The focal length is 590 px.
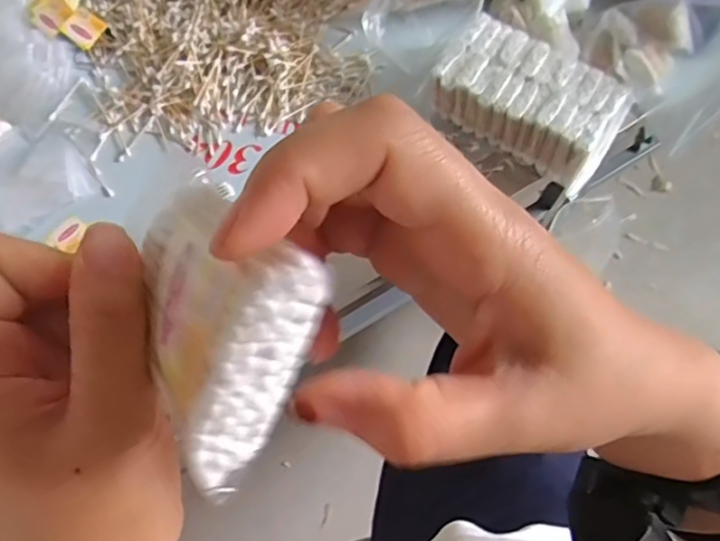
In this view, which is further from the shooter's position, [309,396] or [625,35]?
[625,35]

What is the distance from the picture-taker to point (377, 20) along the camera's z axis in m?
0.766

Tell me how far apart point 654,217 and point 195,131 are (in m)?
1.012

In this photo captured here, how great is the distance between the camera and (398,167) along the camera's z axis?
12.9cm

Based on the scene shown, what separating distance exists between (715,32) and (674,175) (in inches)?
24.15

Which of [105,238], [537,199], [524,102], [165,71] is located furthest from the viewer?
[537,199]

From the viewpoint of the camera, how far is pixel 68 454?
0.511ft

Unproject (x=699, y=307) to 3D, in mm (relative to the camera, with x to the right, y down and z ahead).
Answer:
(692, 76, 1199)

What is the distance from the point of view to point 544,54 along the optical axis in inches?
28.45

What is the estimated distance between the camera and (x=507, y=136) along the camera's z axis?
2.386ft

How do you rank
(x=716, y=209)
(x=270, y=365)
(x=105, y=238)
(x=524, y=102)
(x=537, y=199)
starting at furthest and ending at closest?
(x=716, y=209)
(x=537, y=199)
(x=524, y=102)
(x=105, y=238)
(x=270, y=365)

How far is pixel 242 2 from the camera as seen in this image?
0.822 m

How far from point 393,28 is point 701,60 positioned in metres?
0.414

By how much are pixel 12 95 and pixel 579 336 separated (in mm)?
819

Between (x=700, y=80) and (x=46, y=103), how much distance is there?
86.6 cm

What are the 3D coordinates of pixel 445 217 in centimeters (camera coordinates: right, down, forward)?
(2.0, -1.2, 13.6)

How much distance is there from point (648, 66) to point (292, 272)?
781 mm

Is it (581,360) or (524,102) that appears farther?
(524,102)

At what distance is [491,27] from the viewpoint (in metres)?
0.734

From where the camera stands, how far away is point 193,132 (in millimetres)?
751

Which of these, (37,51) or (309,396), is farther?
(37,51)

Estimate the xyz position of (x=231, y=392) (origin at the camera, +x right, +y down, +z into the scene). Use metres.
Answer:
(-0.029, 0.027, 0.132)

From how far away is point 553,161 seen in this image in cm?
71.1
